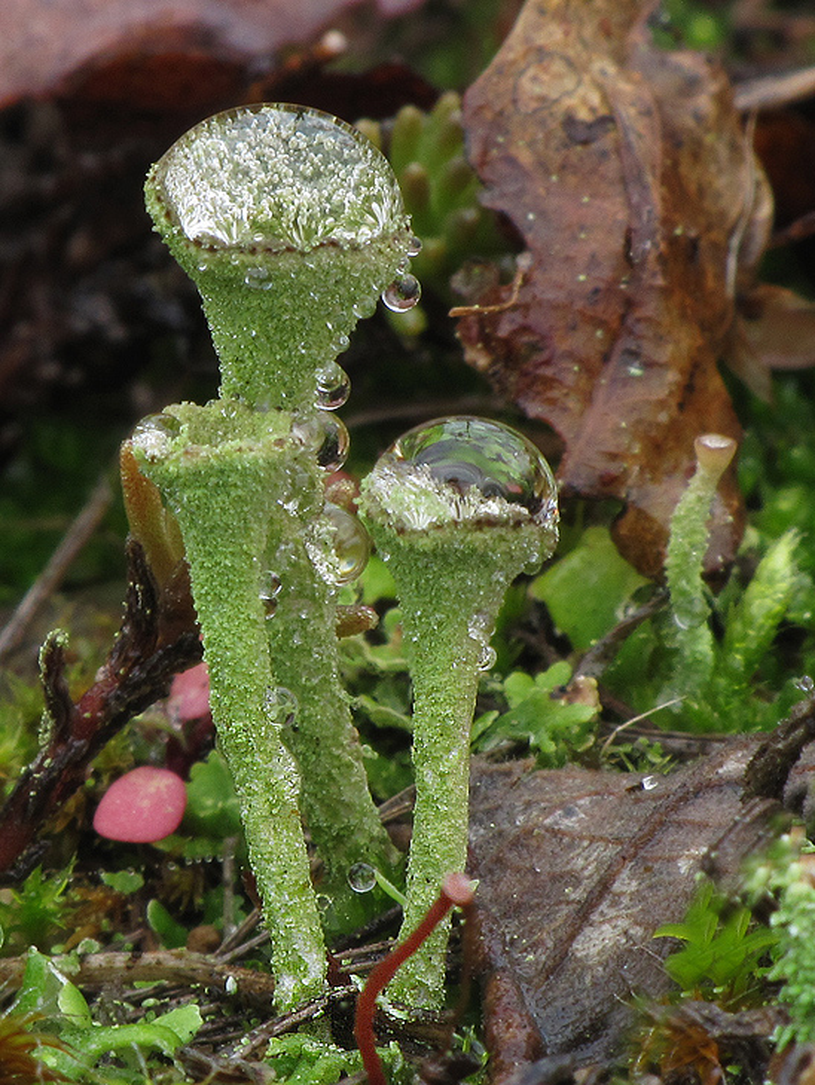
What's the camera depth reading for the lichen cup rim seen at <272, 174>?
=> 1.3 inches, roughly.
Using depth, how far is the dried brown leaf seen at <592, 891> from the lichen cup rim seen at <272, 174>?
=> 0.7 inches or so.
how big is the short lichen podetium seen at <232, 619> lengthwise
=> About 0.5 inches, I think.
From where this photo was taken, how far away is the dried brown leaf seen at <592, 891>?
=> Somewhere near 1.6 inches.
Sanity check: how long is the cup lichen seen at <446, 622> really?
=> Roughly 0.5 inches.
